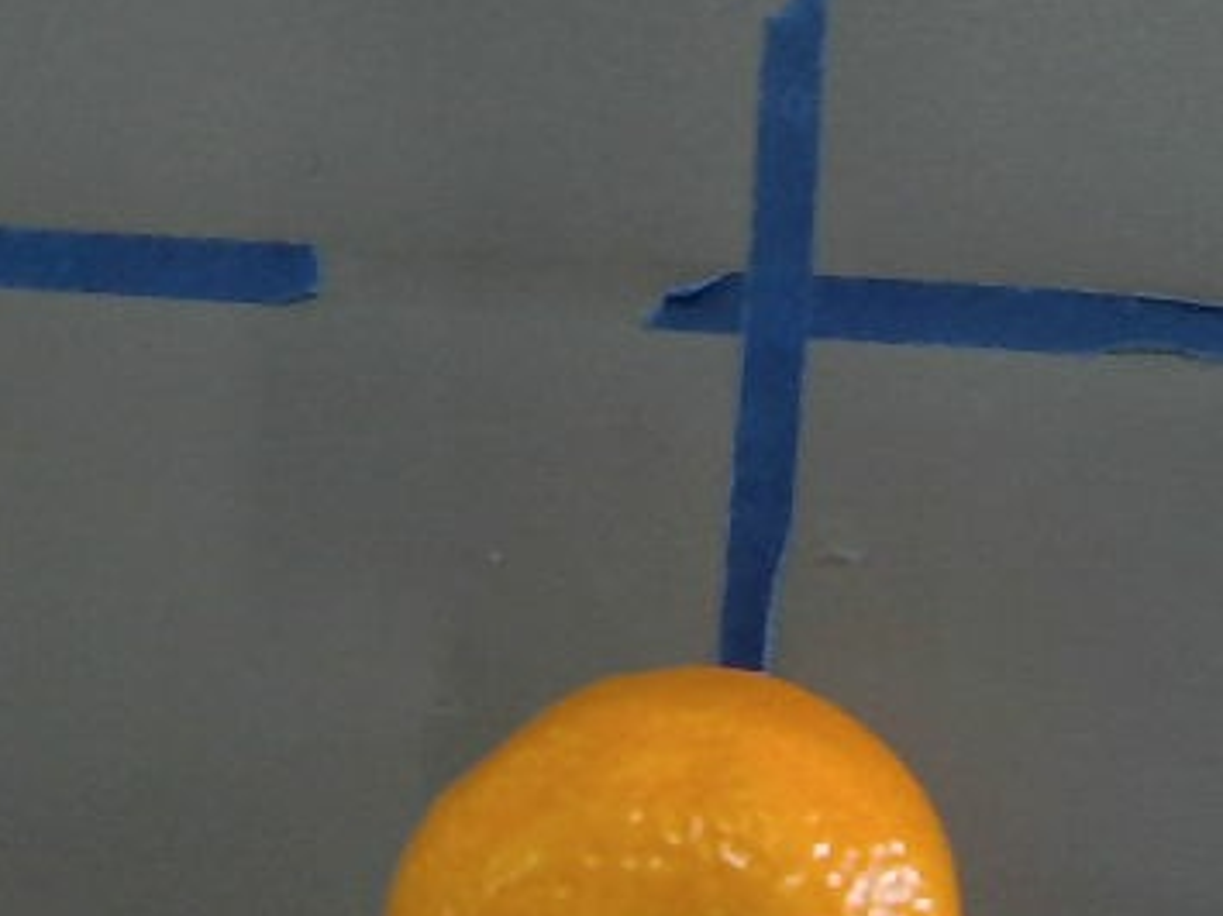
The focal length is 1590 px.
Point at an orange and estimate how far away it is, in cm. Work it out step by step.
Position in the image: (690, 883)
Edge pixels: (397, 879), (952, 879)
Size in the image = 952 − 397 = 555 px
True size ≈ 6.7 cm
Distance = focal length × true size ÷ size in the image = 1590 × 6.7 ÷ 555 = 19.2 cm
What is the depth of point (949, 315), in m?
0.244
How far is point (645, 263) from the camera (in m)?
0.248
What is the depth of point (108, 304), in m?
0.254
